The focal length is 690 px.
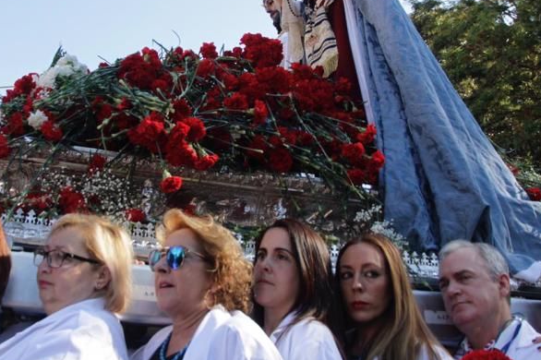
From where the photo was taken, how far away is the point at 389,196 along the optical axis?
4662 mm

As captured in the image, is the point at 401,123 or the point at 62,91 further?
the point at 401,123

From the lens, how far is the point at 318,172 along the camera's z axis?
447 centimetres

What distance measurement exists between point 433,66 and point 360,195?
5.74 feet

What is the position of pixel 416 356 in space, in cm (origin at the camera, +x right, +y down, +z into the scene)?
(56, 67, 276)

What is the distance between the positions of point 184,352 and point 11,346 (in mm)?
592

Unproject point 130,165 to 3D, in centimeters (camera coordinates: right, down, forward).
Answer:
(-85, -9, 413)

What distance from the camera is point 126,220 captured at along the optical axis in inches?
151

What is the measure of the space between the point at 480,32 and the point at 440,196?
34.2 feet

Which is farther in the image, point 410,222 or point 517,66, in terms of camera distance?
point 517,66

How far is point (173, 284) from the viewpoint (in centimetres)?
255

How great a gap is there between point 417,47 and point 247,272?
3364 millimetres

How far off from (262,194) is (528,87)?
11068mm

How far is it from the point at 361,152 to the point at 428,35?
1207 centimetres

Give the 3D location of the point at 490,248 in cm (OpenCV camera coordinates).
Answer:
(103, 32, 338)

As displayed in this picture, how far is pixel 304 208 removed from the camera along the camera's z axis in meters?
4.51

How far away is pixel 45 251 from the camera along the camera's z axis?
2.56 meters

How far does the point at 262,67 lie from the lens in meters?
4.79

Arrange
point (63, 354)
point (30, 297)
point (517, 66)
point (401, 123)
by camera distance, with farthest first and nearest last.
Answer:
point (517, 66) > point (401, 123) > point (30, 297) > point (63, 354)

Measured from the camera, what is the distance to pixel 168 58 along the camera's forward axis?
5.04m

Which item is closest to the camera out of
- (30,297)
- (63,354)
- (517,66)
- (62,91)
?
(63,354)

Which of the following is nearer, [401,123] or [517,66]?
[401,123]

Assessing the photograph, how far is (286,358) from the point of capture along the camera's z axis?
2.48 m
